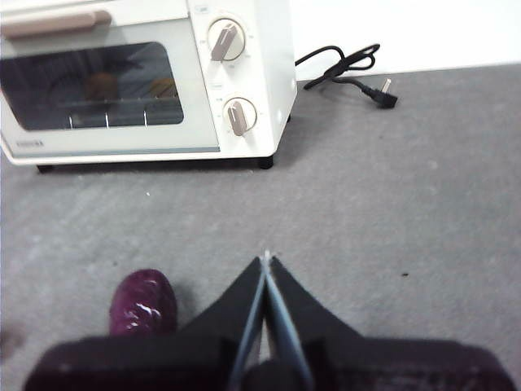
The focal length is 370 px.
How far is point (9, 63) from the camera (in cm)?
40.7
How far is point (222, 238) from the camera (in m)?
0.346
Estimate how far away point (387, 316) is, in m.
0.252
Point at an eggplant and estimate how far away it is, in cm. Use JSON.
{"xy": [144, 302], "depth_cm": 24.3}
